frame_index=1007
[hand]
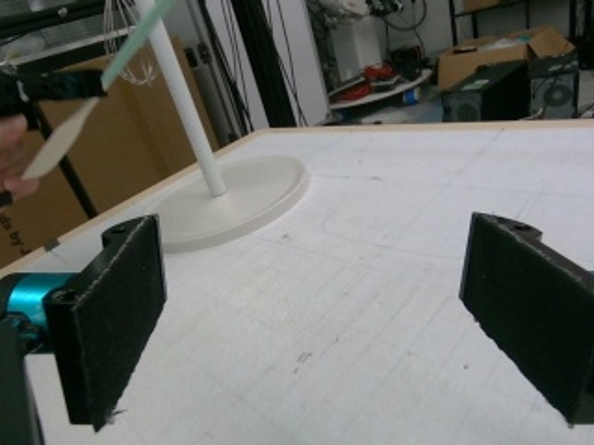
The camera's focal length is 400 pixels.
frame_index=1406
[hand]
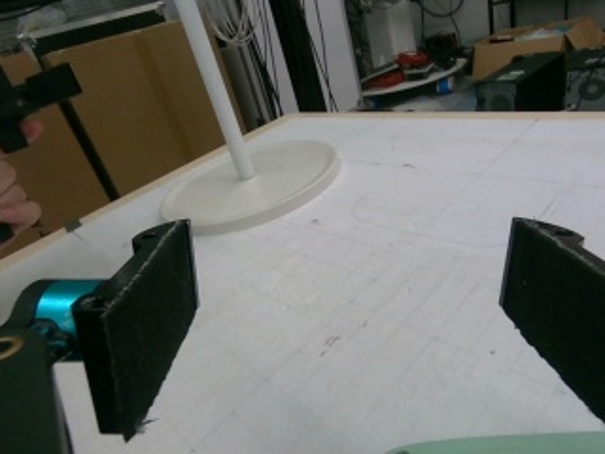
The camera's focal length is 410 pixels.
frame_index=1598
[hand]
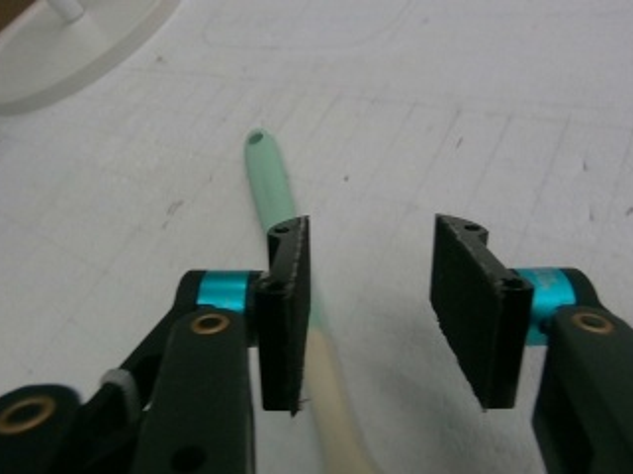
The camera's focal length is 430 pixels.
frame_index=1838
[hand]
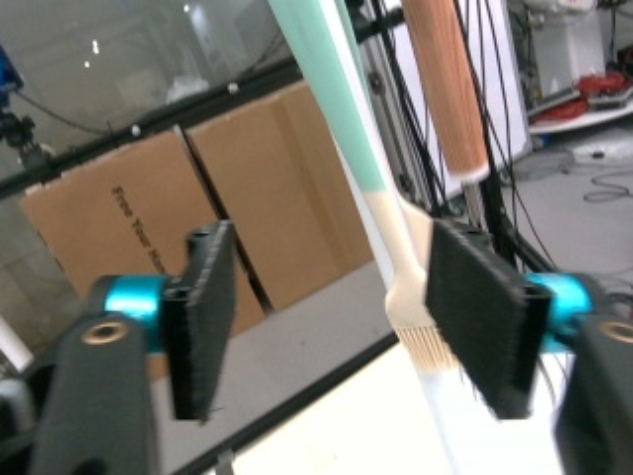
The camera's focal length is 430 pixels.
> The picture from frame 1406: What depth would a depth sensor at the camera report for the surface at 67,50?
1699 mm
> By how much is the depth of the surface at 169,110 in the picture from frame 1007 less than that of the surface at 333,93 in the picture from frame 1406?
457 mm
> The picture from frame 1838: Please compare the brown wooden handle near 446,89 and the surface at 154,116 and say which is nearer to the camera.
the brown wooden handle near 446,89
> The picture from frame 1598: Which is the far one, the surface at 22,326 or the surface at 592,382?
the surface at 22,326
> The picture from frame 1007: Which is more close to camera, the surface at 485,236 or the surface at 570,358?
the surface at 570,358
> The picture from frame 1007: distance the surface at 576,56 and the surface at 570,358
1947 mm
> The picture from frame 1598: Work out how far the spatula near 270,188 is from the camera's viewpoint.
178 mm
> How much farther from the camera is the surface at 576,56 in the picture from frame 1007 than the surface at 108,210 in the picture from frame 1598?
1378 mm
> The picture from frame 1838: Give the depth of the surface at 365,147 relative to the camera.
180 mm
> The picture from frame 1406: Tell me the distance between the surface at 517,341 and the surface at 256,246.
212 mm
